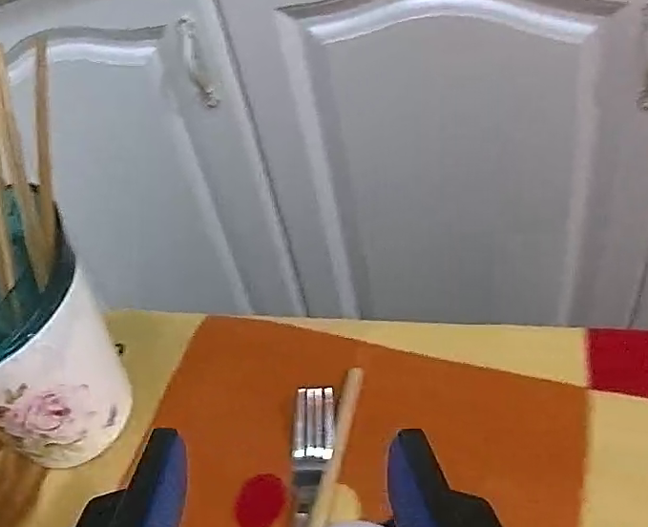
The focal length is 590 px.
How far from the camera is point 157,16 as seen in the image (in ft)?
1.83

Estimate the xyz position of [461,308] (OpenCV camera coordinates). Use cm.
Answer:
(17.7, 5.7, 74.4)

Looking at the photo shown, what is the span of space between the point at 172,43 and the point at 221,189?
0.20 metres

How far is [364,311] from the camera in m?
0.80

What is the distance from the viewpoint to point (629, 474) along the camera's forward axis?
269 mm

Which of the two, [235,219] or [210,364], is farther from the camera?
[235,219]

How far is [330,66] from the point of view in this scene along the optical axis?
558 mm

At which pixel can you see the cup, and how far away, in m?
[44, 374], 0.277 m

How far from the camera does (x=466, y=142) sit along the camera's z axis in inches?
22.68

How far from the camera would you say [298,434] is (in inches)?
12.72

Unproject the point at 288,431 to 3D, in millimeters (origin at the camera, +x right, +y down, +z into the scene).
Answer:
(-20, 97, 332)

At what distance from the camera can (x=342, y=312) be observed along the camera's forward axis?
813 millimetres

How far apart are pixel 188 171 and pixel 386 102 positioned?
269 mm

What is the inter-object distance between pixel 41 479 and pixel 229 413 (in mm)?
134

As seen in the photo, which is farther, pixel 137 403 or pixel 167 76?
pixel 167 76

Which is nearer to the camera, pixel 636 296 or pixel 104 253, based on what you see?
pixel 636 296

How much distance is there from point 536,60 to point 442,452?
1.201 feet

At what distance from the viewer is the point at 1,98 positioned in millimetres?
294
